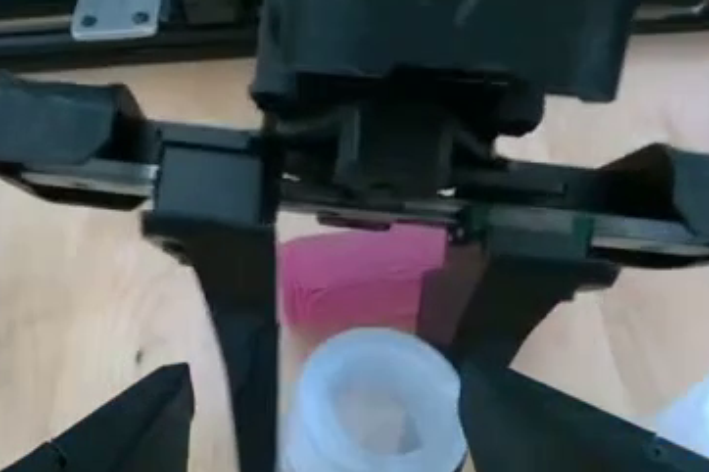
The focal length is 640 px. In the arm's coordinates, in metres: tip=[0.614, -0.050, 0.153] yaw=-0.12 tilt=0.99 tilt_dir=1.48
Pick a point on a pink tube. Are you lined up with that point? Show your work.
Pink tube: pixel (363, 275)
Where the gripper would land if it went straight down: (327, 423)
Error right in the image ≈ 0.021 m
Error up in the image ≈ 0.096 m
Image right, in the arm's axes = (cos(yaw), sin(yaw)) = (cos(-0.12), sin(-0.12)) = (0.993, -0.120)
Image up, in the arm's axes = (-sin(yaw), cos(yaw)) = (0.120, 0.993)
Move = error right * image right + error up * image up = 0.021 * (0.993, -0.120) + 0.096 * (0.120, 0.993) = (0.032, 0.093) m
New position = tip + move = (0.614, -0.050) + (0.032, 0.093) = (0.646, 0.043) m
Length of the move = sqrt(0.032^2 + 0.093^2) = 0.098 m
Lined up (within 0.02 m)? 0.098 >= 0.02, so no
